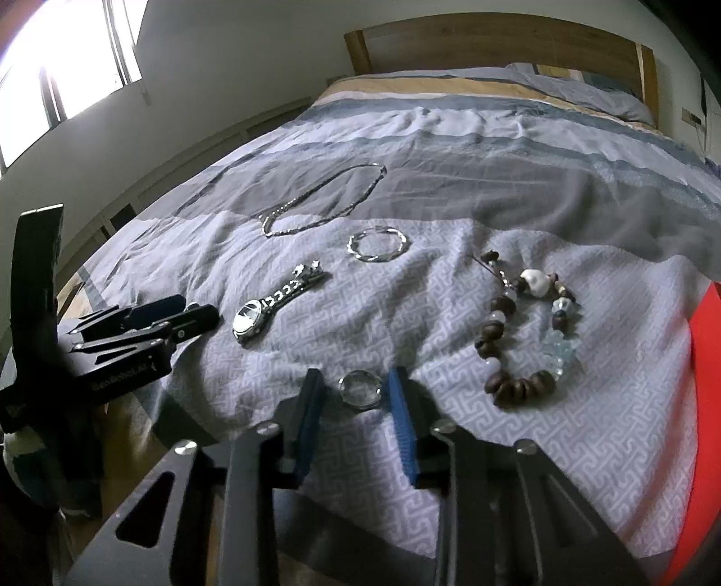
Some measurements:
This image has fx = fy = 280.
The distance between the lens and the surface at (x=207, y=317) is 162 millimeters.
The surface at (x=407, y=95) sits 838 millimeters from the camera.
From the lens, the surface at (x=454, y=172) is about 229 millimeters away.
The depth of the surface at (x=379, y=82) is 951 millimeters.
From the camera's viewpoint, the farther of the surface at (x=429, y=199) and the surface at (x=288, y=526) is the surface at (x=429, y=199).
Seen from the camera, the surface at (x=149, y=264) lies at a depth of 271 millimeters.
